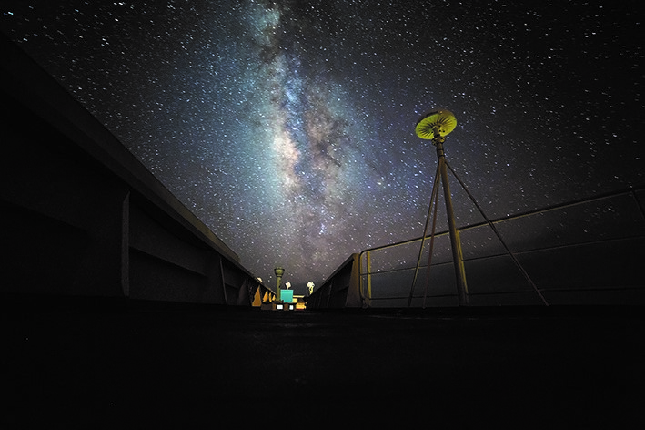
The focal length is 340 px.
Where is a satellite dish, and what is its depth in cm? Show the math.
Pixel: (436, 124)
Opposite edges: (415, 130), (455, 117)
Apparent size = sqrt((455 - 415)^2 + (130 - 117)^2) = 42 px
Actual size: about 56.0 cm
Distance = focal length * actual size / apparent size = 340 * 56.0 / 42 = 453.3 cm
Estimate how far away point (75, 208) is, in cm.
206.9
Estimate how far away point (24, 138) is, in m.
1.843
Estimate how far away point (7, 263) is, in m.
1.850
